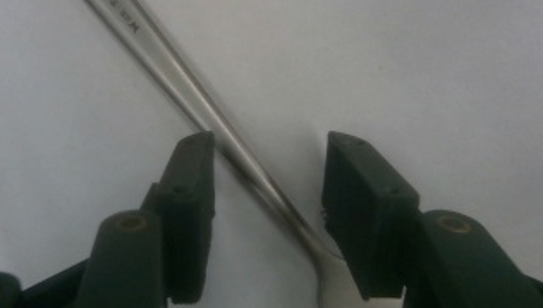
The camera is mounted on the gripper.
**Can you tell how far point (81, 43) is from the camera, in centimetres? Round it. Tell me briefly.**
11 cm from the camera.

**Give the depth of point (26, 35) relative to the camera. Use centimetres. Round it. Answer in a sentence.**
It's about 11 cm away.

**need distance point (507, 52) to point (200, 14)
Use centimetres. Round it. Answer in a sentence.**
I'd say 10 cm.

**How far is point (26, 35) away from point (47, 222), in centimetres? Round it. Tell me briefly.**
Close to 6 cm.

